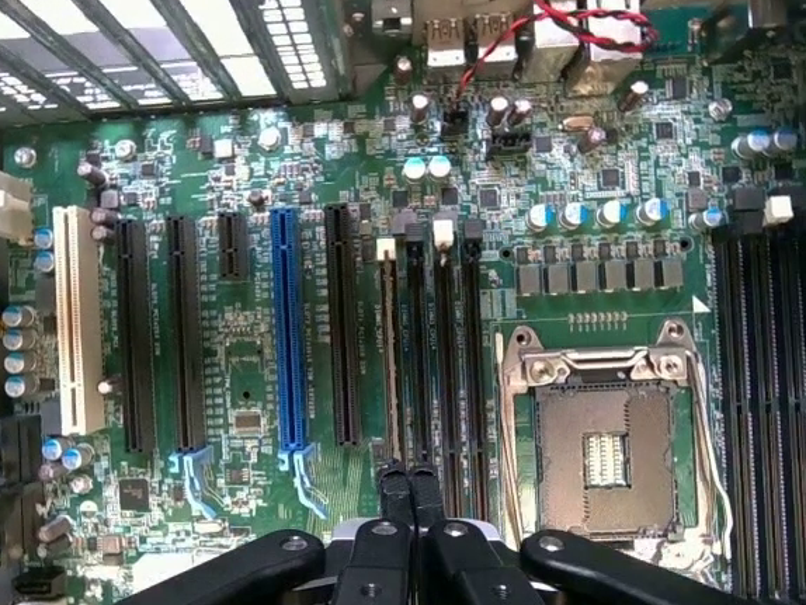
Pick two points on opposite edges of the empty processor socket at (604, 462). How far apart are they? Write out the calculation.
Real size ≈ 4.7 cm
Endpoints: (542, 465), (669, 460)
Apparent size = √((669 - 542)² + (465 - 460)²) = 127 px
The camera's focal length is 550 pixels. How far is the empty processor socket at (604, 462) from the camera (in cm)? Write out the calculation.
Depth = focal length · real size / apparent size = 550 · 4.7 / 127 = 20.4 cm
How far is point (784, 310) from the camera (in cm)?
19.7
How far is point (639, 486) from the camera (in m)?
0.203
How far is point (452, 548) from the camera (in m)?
0.105
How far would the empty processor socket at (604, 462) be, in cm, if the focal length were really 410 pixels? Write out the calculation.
Depth = focal length · real size / apparent size = 410 · 4.7 / 127 = 15.2 cm
